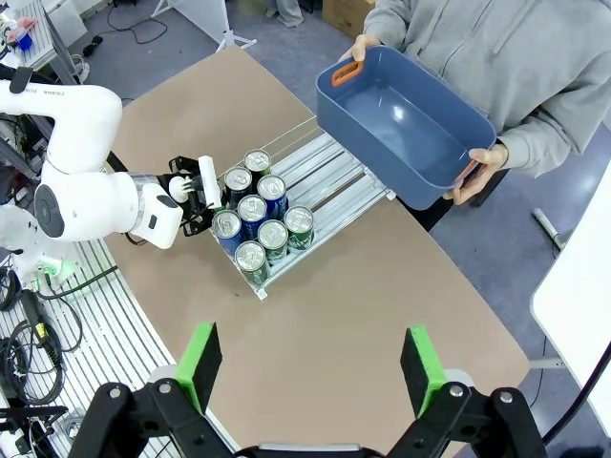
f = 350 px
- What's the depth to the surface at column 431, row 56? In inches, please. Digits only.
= 23.6
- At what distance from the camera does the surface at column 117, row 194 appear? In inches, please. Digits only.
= 15.7
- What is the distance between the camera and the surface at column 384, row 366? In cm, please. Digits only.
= 64.7
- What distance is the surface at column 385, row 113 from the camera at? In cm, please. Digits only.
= 60.7
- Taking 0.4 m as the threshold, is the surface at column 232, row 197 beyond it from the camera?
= Yep
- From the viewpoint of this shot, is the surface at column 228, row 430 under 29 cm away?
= Nope
